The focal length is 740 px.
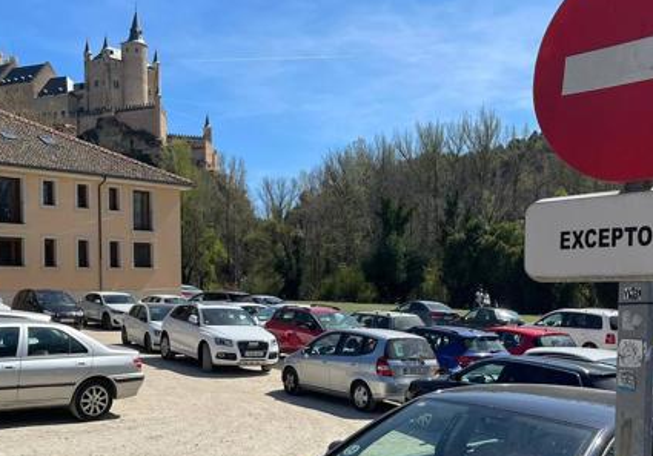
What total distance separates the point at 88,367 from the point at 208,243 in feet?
194

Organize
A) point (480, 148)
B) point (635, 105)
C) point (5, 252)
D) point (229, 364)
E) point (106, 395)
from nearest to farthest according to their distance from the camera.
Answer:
point (635, 105) < point (106, 395) < point (229, 364) < point (5, 252) < point (480, 148)

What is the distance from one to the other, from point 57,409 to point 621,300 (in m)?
12.3

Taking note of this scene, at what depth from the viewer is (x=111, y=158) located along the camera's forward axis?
4772 cm

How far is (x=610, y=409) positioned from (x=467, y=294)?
52.1 meters

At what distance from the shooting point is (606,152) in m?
2.20

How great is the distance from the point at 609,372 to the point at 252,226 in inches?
2586

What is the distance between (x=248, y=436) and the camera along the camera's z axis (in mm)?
11018

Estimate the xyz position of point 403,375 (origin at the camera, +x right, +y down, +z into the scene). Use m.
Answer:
(1.45, 2.79, 13.81)

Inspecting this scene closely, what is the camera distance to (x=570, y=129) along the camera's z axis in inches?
92.3

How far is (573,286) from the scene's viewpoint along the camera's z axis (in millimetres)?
45040

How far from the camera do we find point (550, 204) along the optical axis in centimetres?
226

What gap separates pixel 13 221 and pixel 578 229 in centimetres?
4422

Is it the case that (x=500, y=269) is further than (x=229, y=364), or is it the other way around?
(x=500, y=269)

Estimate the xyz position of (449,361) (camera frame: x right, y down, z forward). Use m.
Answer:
(2.75, 2.99, 16.29)

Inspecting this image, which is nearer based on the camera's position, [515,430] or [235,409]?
[515,430]

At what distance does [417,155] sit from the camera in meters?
66.1

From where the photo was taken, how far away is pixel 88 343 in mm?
12278

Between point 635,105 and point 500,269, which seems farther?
point 500,269

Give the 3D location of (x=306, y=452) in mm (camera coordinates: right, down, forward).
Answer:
(-271, 3066, 10033)

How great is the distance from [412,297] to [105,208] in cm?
2468

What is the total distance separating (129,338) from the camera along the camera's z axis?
24215 millimetres

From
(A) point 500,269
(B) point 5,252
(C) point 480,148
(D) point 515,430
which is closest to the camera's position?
(D) point 515,430
